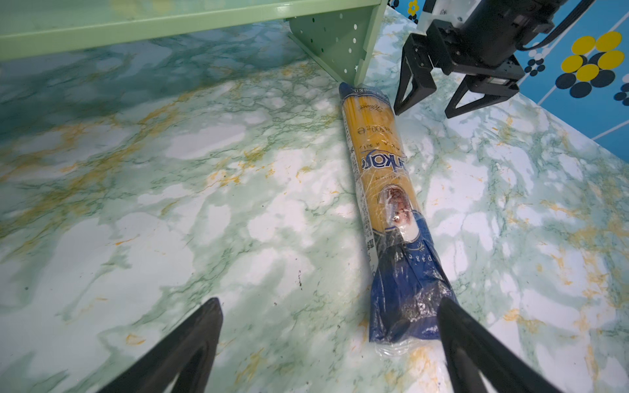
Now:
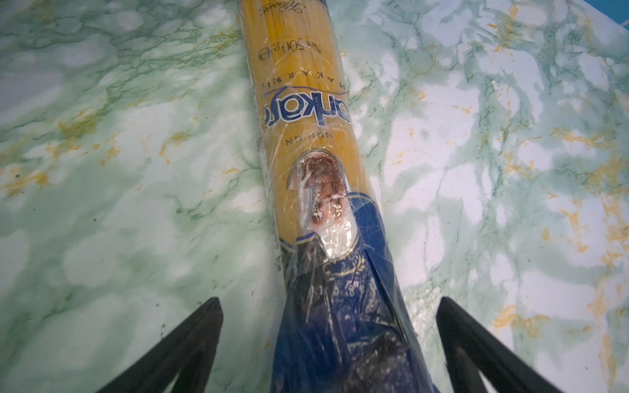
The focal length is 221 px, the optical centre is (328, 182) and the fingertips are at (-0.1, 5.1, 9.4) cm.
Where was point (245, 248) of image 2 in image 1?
[344, 237]
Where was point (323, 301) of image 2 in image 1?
[403, 260]
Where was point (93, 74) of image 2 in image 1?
[260, 128]
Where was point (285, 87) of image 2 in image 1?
[374, 150]
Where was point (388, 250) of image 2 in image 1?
[434, 248]
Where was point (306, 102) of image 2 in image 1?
[386, 159]
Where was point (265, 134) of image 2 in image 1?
[363, 173]
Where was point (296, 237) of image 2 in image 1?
[384, 228]
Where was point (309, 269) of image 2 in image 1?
[393, 244]
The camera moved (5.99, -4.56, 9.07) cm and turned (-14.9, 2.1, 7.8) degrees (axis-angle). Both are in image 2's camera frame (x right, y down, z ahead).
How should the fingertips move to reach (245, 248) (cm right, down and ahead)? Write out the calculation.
Match in image 1: (344, 237)
Lens distortion: small
Without the rotation = (344, 237) rotated by (14.9, -2.1, -7.8) degrees = (339, 177)
Disparity in x = 339 - 245 = 94 px
Pixels from centre = 339 - 328 = 11 px
Depth = (focal length * move right - pixels from centre * move ahead) / disparity = (221 * 5.99 - 11 * 9.07) / 94 = (1323.79 - 99.77) / 94 = 1224.02 / 94 = 13.0 cm
Right of the camera ≈ -4.9 cm
Down from the camera ≈ 3.6 cm
Offset = (right, down, depth) - fingertips = (-4.9, 3.6, 13.0) - (-0.1, 5.1, 9.4) = (-4.8, -1.5, 3.6) cm
Would closing now pinch that exact spot? no
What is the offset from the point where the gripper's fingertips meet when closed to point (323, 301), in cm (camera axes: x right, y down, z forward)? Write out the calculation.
Match in image 1: (403, 260)
Lens distortion: small
Without the rotation = (403, 260) rotated by (14.9, -2.1, -7.8) degrees = (396, 190)
Disparity in y = 190 - 301 = -111 px
Pixels from centre = 190 - 182 = 8 px
Depth = (focal length * move down - pixels from centre * move ahead) / disparity = (221 * (-4.56) - 8 * 9.07) / (-111) = (-1007.76 - 72.56) / (-111) = -1080.32 / (-111) = 9.7 cm
Right of the camera ≈ -0.2 cm
Down from the camera ≈ 4.9 cm
Offset = (right, down, depth) - fingertips = (-0.2, 4.9, 9.7) - (-0.1, 5.1, 9.4) = (-0.1, -0.2, 0.3) cm
Would closing now pinch that exact spot? yes
